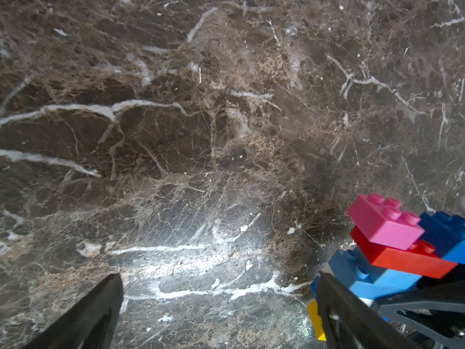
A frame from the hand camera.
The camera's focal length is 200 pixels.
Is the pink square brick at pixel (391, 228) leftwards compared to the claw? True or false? False.
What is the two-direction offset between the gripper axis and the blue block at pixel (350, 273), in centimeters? Shift 11.6 cm to the right and 6.1 cm down.
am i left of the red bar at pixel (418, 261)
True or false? True.
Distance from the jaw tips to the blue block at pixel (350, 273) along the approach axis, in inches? Roughly 2.1 in ahead of the tips.
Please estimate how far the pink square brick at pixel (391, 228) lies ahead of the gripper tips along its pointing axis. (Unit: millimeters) Around 42 mm forward.
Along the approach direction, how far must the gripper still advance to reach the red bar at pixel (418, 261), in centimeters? Approximately 4.2 cm.
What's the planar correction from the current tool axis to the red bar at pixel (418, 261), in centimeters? The alignment correction needed for the red bar at pixel (418, 261) in gripper coordinates is 15.2 cm to the right and 3.4 cm down.
